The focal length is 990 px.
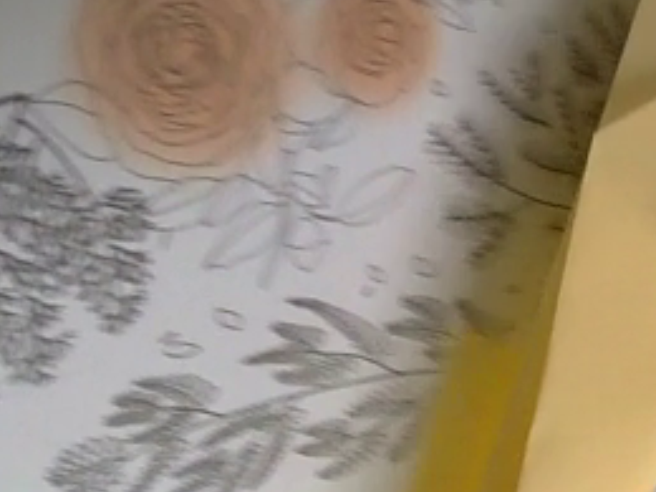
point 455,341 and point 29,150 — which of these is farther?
point 455,341

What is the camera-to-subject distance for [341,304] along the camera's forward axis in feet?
0.625

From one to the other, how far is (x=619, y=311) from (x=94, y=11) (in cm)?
11.0

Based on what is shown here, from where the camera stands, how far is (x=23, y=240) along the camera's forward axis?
5.89 inches

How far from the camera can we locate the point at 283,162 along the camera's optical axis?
17.8cm

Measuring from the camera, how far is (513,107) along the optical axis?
0.216 meters

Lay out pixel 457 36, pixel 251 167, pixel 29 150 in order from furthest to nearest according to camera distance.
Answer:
pixel 457 36
pixel 251 167
pixel 29 150

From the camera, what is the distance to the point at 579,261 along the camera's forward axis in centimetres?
18.4

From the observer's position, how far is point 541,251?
228mm

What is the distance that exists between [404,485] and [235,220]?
7.1 centimetres

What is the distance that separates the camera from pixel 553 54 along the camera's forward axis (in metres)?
0.224

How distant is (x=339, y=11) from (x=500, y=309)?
3.10 inches

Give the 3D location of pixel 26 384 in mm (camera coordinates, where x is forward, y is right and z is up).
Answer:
(152, -45, -21)

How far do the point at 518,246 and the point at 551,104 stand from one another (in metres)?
0.034

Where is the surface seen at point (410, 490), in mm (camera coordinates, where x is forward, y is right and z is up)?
(208, 17, -51)

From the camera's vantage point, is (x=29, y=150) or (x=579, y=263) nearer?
(x=29, y=150)

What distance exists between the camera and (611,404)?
188 millimetres

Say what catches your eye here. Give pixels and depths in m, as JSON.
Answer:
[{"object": "paper", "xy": [629, 319], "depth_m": 0.188}]
